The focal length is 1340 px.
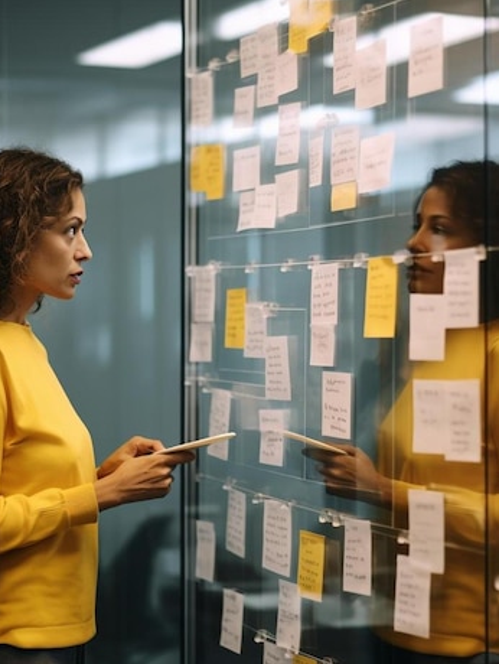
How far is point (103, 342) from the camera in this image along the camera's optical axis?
356cm

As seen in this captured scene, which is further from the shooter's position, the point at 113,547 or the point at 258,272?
the point at 113,547

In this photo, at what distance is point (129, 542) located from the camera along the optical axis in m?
3.54

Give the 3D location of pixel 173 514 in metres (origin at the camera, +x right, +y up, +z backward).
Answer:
(-0.20, -0.49, -3.57)

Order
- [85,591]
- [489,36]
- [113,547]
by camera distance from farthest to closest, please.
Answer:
[113,547], [85,591], [489,36]

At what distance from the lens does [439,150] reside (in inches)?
90.4

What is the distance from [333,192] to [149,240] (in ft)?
3.38

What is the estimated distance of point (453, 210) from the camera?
226 centimetres

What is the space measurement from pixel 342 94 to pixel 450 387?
671mm

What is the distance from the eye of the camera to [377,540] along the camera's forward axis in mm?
2469

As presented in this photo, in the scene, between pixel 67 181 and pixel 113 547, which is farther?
pixel 113 547

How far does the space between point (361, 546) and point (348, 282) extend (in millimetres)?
503

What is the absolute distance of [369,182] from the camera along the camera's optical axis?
2493 millimetres

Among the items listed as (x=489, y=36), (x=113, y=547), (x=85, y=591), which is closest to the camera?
(x=489, y=36)

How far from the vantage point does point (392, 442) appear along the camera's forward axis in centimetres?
242

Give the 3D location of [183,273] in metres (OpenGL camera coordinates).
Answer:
(-0.16, 0.14, -3.27)

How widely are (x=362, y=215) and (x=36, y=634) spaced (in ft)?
3.23

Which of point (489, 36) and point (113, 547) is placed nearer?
point (489, 36)

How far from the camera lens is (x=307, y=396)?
107 inches

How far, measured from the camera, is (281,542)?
2815 millimetres

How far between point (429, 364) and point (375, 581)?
445 millimetres

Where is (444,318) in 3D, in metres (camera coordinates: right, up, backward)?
(0.33, 0.02, -2.26)

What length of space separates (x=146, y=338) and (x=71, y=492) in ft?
3.75
